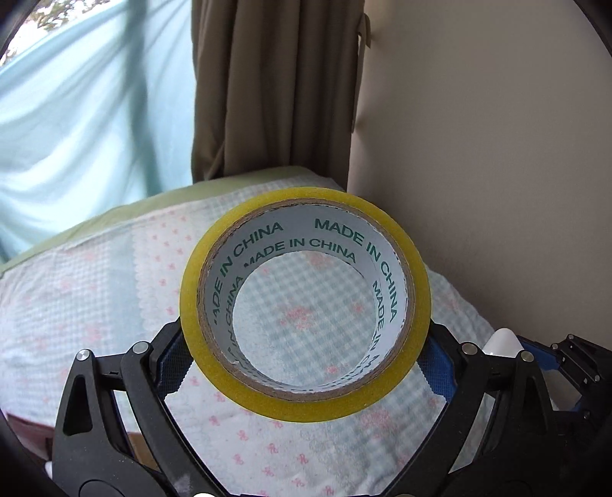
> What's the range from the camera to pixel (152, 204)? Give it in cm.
About 48.1cm
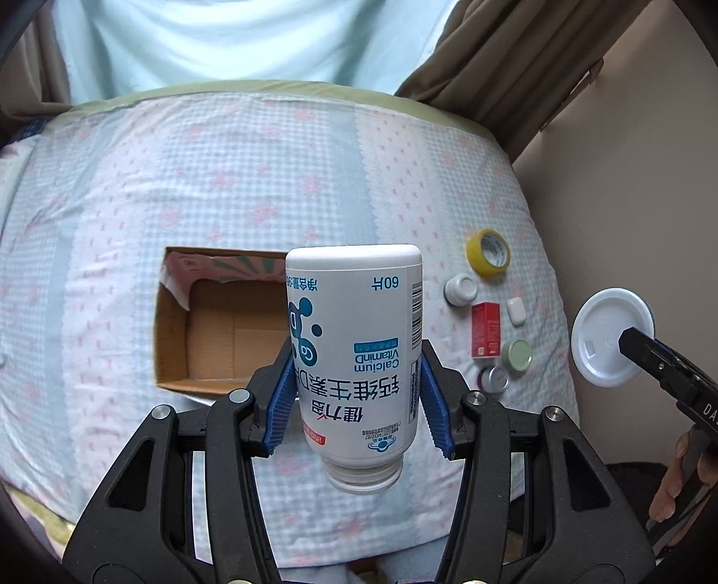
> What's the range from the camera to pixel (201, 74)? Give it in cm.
About 60.9cm
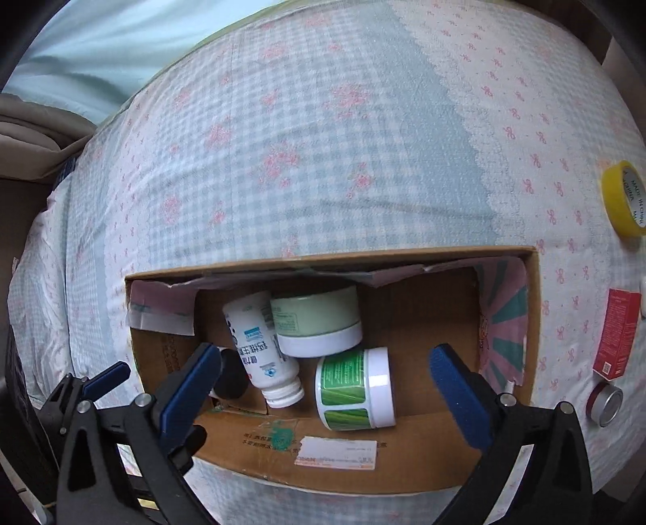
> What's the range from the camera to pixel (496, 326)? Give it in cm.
About 14.6cm
